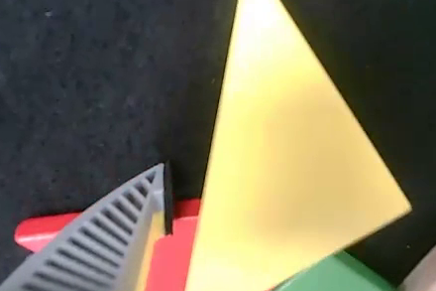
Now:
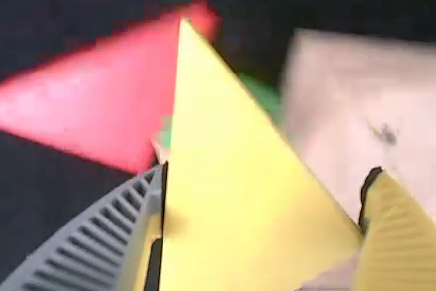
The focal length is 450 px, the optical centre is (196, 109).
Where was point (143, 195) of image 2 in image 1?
on the gripper
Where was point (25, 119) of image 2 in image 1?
hidden
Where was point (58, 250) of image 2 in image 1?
on the gripper
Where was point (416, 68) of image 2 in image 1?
out of view
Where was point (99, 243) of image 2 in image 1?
on the gripper
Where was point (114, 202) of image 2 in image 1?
on the gripper
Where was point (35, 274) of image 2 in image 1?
on the gripper
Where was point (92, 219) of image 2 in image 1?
on the gripper
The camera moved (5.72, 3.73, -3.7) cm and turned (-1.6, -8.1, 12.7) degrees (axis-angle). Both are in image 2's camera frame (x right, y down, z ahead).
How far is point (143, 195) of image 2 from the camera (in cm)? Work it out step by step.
Match in image 1: it moves with the camera, so can't triangulate
Depth ≈ 11.3 cm
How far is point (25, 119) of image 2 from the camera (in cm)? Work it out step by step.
Match in image 1: hidden, so can't triangulate
Depth ≈ 16.5 cm
